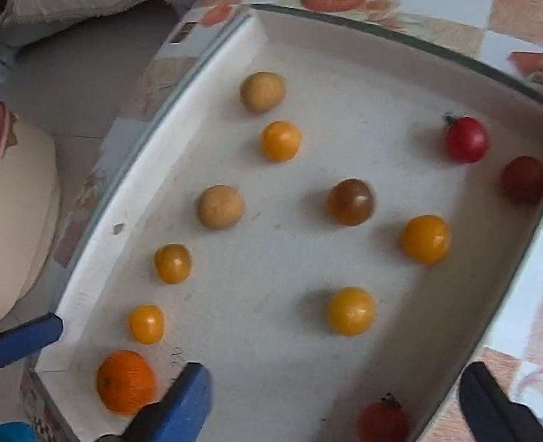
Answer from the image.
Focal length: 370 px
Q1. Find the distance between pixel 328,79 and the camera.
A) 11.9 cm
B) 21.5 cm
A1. B) 21.5 cm

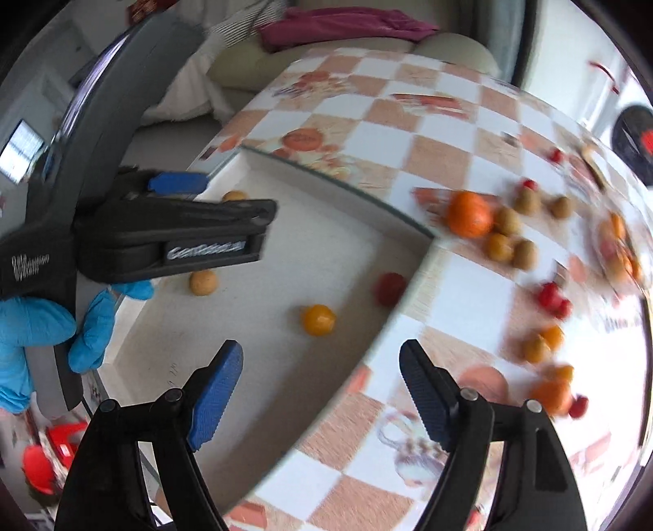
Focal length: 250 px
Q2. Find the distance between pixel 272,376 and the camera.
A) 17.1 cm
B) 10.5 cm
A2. A) 17.1 cm

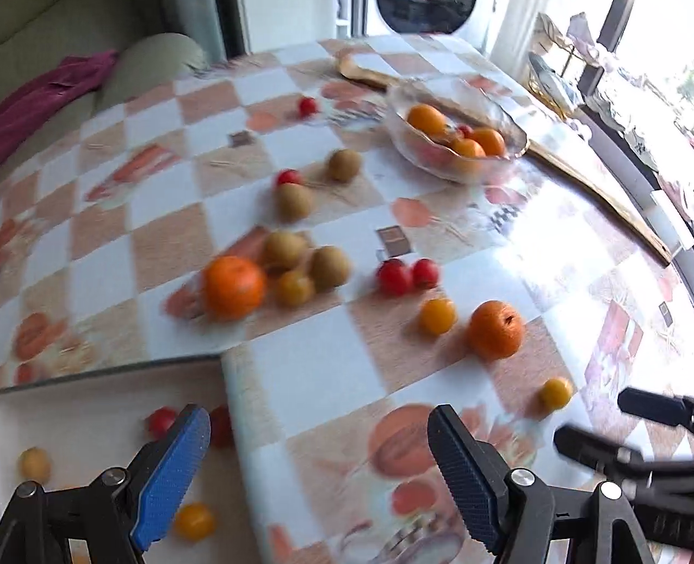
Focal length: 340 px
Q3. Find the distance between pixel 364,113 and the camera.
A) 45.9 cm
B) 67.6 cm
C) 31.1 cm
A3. C) 31.1 cm

